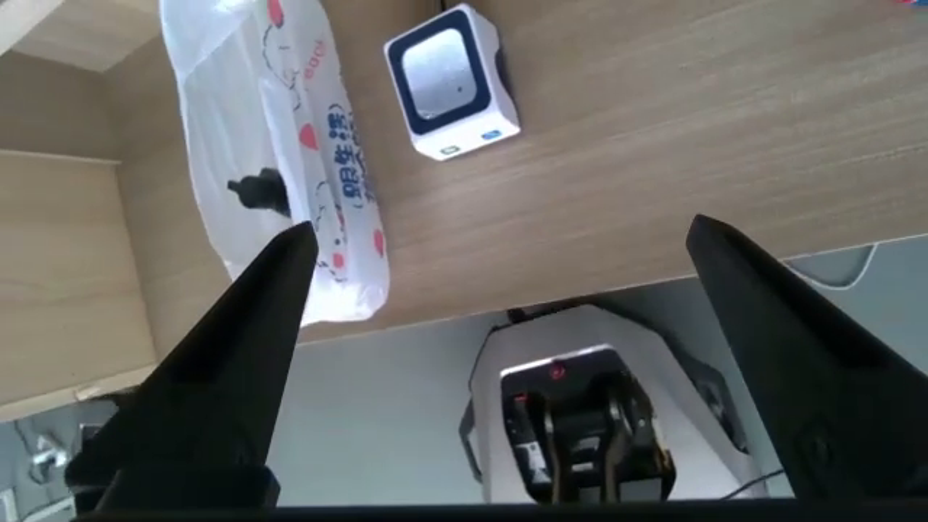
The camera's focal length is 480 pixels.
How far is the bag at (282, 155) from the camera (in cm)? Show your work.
Actual span: about 18.6 cm
Endpoints: (190, 174), (356, 140)
Span in the image = sqrt((356 - 190)^2 + (174 - 140)^2) = 169 px
Distance from the camera = focal length * actual span / span in the image = 480 * 18.6 / 169 = 52.8 cm
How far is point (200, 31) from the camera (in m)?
0.474
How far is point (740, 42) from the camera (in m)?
0.387
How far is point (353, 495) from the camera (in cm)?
146.6
